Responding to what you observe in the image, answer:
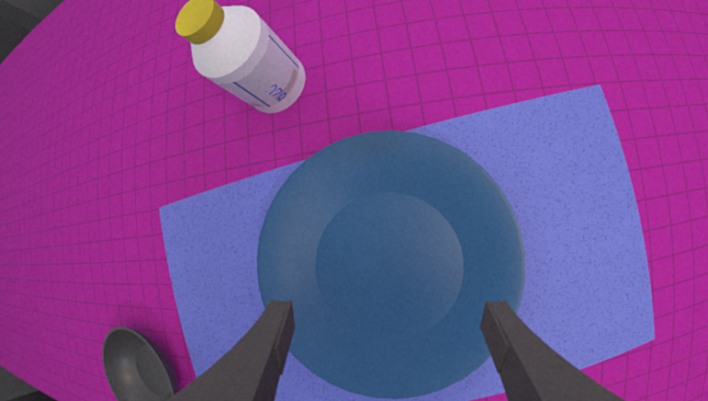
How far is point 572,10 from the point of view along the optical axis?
0.237 m

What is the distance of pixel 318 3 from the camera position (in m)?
0.294

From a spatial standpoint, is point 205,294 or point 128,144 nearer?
point 205,294

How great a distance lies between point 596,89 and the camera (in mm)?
230

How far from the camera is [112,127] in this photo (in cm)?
35.0

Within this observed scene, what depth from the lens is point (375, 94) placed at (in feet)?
0.899

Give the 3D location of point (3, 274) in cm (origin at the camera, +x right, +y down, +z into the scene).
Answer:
(-68.5, 14.6, 42.9)

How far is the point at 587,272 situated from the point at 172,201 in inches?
14.72

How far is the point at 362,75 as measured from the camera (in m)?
0.278

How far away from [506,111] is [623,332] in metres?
0.207

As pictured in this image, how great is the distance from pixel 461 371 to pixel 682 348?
21.5 cm

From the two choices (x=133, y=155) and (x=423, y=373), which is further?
(x=133, y=155)

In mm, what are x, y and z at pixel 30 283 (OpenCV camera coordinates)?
(-532, 137, 392)

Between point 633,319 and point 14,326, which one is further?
point 14,326

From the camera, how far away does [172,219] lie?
0.314 m

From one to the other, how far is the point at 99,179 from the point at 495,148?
42.9cm

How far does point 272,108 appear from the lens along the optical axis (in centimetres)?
28.3

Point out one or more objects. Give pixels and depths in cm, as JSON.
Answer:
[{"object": "plate", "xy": [390, 262], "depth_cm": 25.8}, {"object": "bottle", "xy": [241, 53], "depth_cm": 20.5}, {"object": "bowl", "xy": [137, 371], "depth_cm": 31.5}]
